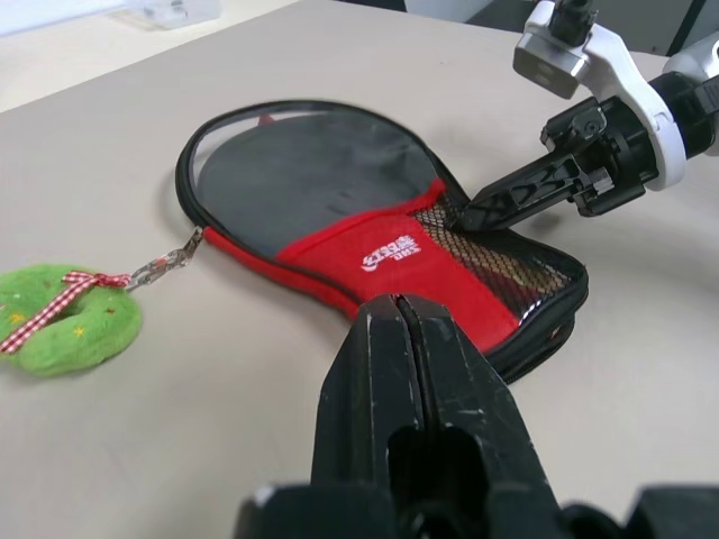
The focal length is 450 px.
Between the fuzzy green tag at (66, 318) and the surface at (651, 147), the distance is 30.7 centimetres.
The surface at (611, 180) lies at roughly 22.8 centimetres from the camera.
The image puts the surface at (119, 283) at a depth of 23.6 centimetres.
Seen from the camera, the fuzzy green tag at (66, 318) lies at a depth of 22.7 centimetres.
The depth at the surface at (688, 281) is 26.7 centimetres.
The surface at (225, 354) appears at a camera distance of 21.8 centimetres.
By my estimate, the surface at (529, 349) is 21.1 centimetres from the camera.
